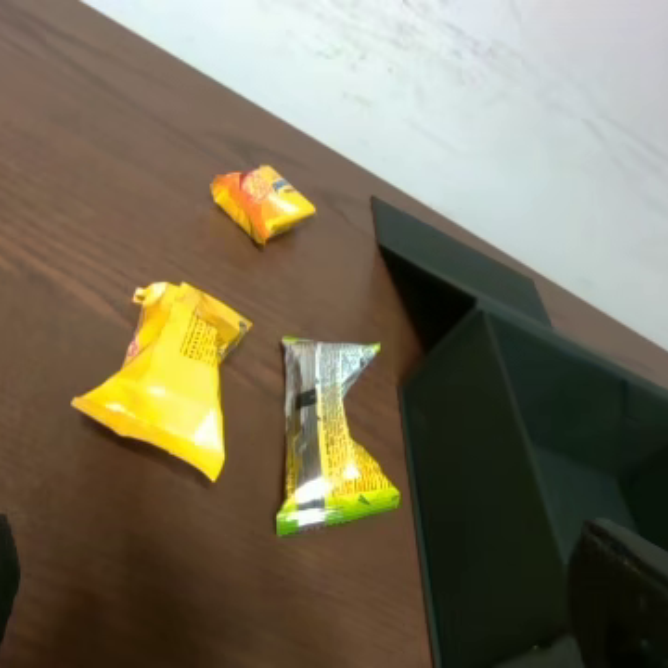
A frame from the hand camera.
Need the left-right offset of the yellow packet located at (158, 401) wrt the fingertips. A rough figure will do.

left: 0.05 metres

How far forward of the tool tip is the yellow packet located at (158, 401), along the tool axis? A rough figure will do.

about 0.14 metres

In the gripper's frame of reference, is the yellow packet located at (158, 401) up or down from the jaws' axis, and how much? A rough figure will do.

down: 0.06 metres

